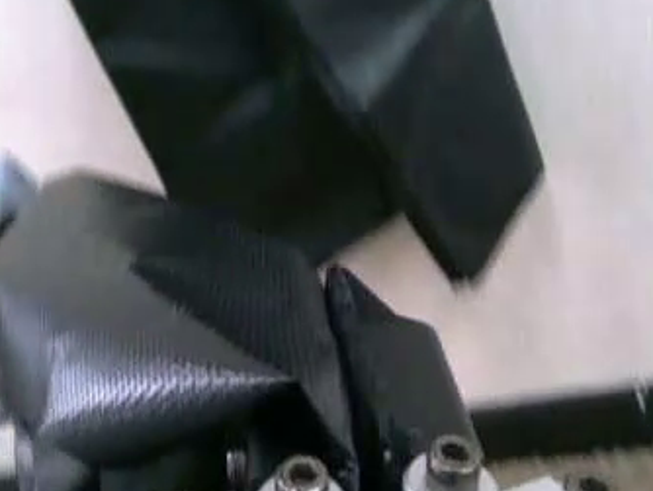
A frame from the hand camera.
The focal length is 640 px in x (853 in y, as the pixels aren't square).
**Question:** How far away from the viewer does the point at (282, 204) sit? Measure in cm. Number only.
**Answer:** 41.6

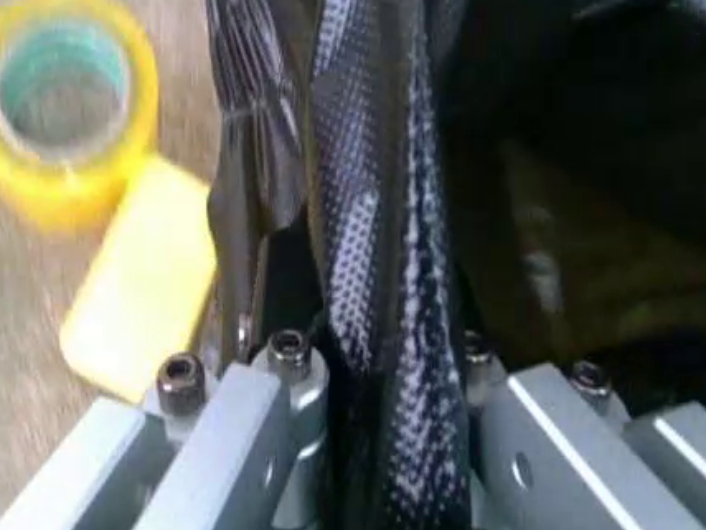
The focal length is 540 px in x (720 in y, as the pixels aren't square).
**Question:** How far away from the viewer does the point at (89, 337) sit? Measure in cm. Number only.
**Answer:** 29.1

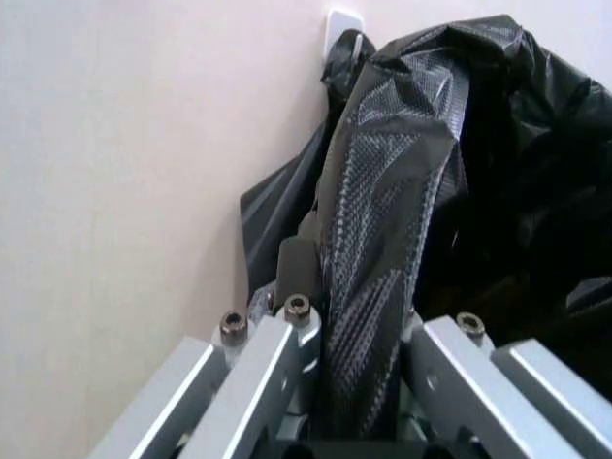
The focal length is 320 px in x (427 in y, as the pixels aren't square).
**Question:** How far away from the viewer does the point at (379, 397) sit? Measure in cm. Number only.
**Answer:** 8.6

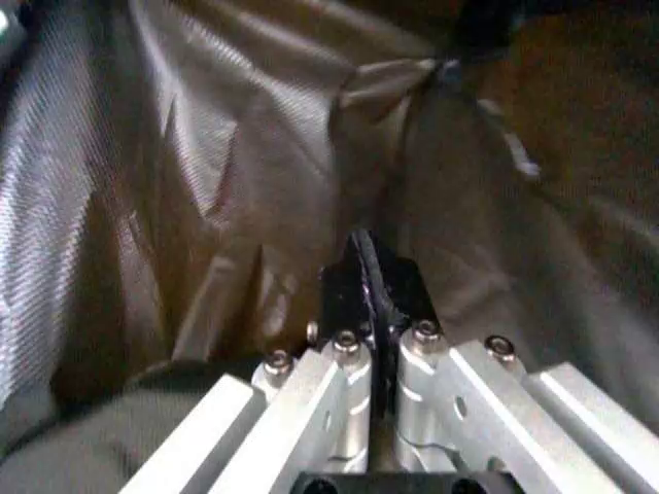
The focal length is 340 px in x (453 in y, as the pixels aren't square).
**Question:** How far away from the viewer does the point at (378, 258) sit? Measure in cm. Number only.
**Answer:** 12.2

